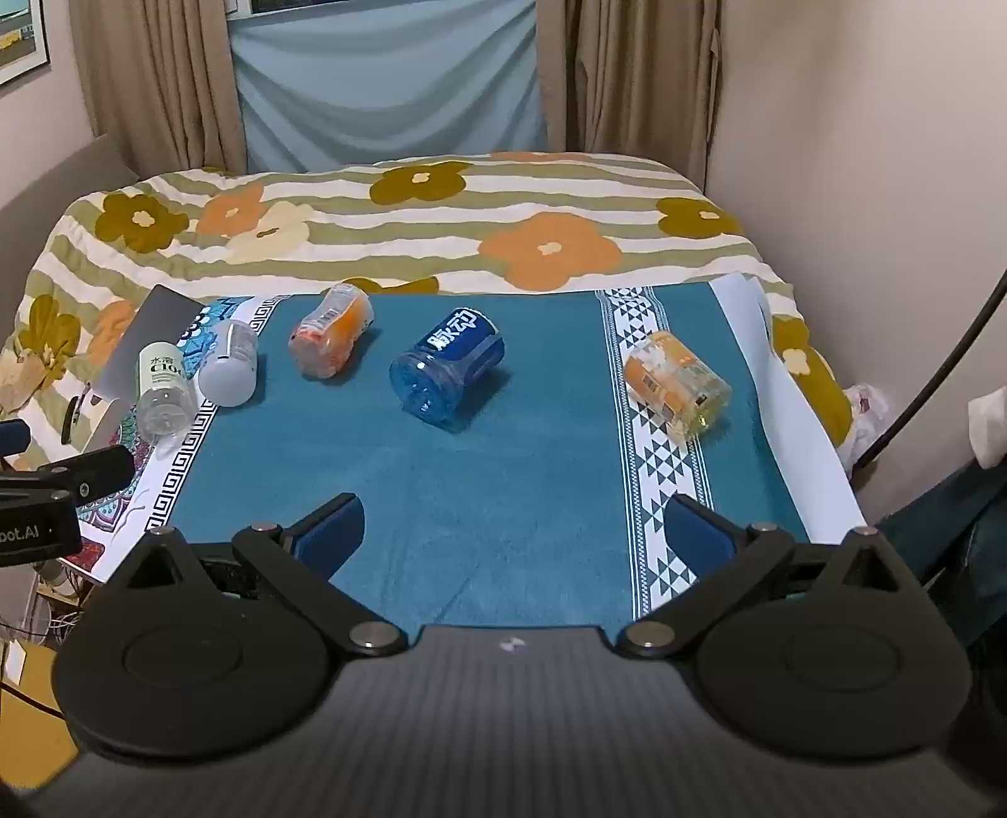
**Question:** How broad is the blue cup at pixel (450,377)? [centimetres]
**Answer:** About 5.7 centimetres

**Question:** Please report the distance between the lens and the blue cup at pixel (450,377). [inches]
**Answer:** About 14.4 inches

